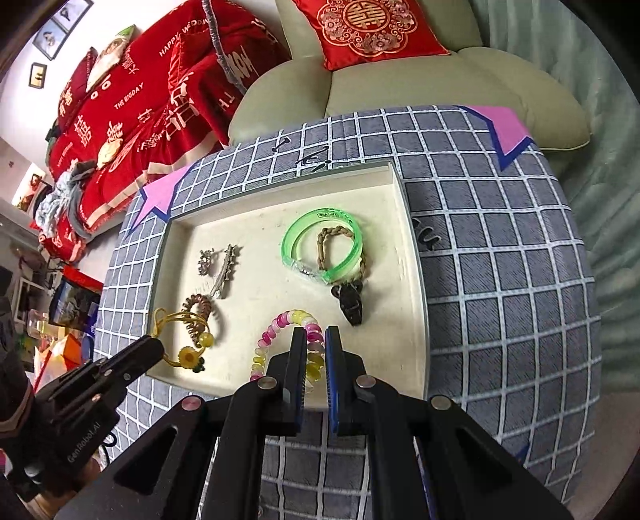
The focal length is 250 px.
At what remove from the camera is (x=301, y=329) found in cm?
11.8

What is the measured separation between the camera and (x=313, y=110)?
46.0 centimetres

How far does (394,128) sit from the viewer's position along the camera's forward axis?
0.263 m

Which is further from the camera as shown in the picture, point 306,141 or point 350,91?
point 350,91

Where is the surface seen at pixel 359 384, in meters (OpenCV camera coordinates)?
(0.015, 0.035, 0.072)

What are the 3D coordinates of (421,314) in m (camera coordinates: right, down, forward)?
(0.079, 0.030, 0.168)

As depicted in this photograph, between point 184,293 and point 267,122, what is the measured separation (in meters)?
0.413

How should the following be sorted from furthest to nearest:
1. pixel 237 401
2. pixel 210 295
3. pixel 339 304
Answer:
1. pixel 210 295
2. pixel 339 304
3. pixel 237 401

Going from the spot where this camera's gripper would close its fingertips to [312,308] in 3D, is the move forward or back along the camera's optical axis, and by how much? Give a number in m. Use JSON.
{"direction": "forward", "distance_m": 0.088}

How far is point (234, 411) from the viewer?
0.059 m

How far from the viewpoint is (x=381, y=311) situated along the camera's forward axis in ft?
0.652

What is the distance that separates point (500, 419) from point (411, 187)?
0.783 ft

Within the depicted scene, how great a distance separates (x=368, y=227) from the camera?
0.749 ft

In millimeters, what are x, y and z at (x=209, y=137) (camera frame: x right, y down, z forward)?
(-358, -468, 702)

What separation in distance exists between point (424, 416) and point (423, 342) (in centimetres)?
10.7

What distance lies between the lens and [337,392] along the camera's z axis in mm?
71

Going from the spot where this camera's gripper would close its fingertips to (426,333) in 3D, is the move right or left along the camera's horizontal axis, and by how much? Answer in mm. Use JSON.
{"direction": "right", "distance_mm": 78}

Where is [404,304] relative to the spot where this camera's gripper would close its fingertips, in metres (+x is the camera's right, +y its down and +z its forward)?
(0.075, -0.011, 0.066)

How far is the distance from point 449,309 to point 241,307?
196mm

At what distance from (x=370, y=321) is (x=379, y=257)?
0.058 meters

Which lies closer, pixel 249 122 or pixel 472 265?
pixel 472 265

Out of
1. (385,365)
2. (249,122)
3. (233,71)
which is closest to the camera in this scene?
(385,365)

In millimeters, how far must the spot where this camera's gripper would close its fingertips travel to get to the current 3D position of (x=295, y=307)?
95

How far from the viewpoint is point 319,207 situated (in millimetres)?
253

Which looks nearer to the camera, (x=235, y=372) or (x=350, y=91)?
(x=235, y=372)

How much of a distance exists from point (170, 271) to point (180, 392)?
0.502 ft

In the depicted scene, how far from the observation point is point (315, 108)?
0.464m
